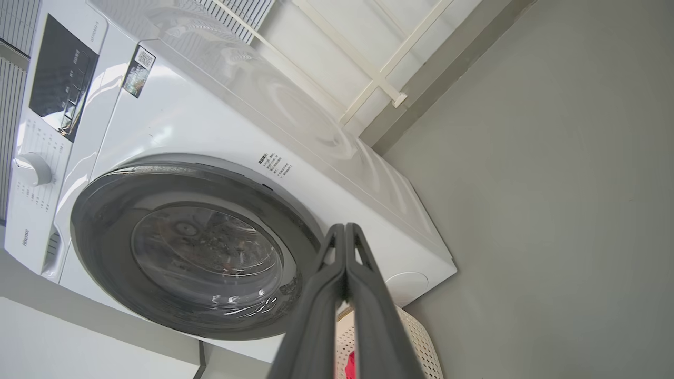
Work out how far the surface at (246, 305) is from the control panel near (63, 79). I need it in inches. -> About 20.2 inches apart.
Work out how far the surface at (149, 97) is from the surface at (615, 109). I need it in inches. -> About 35.1 inches apart.
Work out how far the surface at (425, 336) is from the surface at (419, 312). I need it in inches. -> About 3.3 inches apart.
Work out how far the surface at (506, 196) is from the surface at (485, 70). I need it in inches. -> About 27.4 inches apart.
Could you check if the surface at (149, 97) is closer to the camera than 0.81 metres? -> Yes.
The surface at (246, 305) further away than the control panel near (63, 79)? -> Yes.
